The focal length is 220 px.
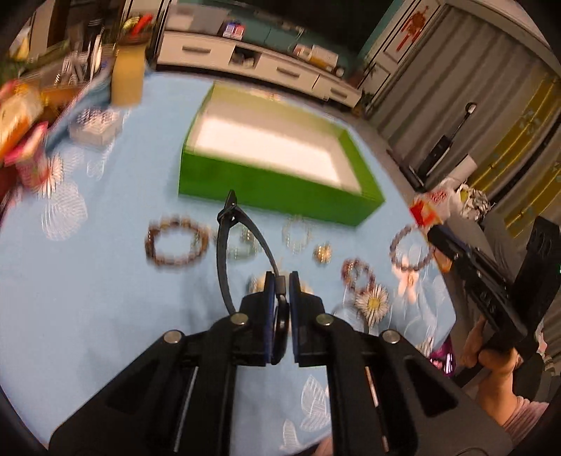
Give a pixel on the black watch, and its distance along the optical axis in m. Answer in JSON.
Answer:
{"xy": [224, 253], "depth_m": 0.136}

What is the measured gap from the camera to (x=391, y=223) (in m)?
0.402

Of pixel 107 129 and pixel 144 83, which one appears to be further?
pixel 144 83

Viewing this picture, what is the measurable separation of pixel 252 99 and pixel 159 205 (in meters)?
0.243

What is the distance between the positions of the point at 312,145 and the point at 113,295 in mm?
425

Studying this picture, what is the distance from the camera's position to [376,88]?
2.172 m

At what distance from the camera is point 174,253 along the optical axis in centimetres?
19.8

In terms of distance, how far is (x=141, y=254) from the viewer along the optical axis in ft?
0.591

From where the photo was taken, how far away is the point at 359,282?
27.8 centimetres

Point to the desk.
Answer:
[88,298]

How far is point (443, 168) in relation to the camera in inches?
68.23

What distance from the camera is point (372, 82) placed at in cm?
208.4

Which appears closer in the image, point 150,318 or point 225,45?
point 150,318

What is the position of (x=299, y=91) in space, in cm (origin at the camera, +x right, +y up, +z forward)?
(18.6, 128.6, 182.8)

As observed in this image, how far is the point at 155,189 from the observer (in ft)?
0.745

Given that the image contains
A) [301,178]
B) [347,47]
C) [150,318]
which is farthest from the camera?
[347,47]

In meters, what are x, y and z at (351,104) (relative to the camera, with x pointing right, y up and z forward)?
(0.789, 1.309, 2.052)

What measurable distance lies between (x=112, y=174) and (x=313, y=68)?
6.595ft

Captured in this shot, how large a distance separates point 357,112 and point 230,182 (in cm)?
267.5
